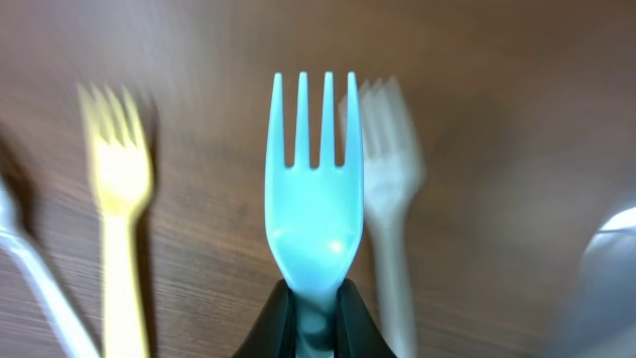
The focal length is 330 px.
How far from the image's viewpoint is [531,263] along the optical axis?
17.8 cm

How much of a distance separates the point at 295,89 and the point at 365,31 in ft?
0.134

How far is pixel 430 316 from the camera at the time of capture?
0.595 feet

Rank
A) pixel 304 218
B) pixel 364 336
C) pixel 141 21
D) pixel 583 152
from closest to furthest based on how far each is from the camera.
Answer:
pixel 364 336 < pixel 304 218 < pixel 141 21 < pixel 583 152

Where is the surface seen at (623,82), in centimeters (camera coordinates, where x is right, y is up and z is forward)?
(15.0, 4.7, 16.0)

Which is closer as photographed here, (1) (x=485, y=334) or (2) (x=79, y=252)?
(2) (x=79, y=252)

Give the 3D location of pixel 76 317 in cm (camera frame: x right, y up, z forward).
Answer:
(-12.7, -7.3, 17.1)

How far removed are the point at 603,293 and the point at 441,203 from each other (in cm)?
11.3

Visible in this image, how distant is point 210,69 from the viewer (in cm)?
14.9

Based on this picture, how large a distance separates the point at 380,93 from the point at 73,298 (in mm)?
188

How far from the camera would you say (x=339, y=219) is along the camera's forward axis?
0.305 feet

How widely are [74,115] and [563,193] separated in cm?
24.5

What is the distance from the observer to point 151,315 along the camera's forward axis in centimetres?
17.3

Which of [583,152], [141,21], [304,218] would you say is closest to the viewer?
[304,218]

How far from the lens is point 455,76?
0.155 m

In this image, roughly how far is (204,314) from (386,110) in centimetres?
14.1

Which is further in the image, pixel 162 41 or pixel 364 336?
pixel 162 41

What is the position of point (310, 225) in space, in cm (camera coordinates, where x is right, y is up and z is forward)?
(-0.2, -1.3, 9.2)

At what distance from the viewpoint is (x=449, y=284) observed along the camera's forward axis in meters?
0.178

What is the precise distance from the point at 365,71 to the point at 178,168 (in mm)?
100

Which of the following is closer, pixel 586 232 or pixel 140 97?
pixel 140 97

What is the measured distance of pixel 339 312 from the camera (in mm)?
73

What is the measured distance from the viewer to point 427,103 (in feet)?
0.516
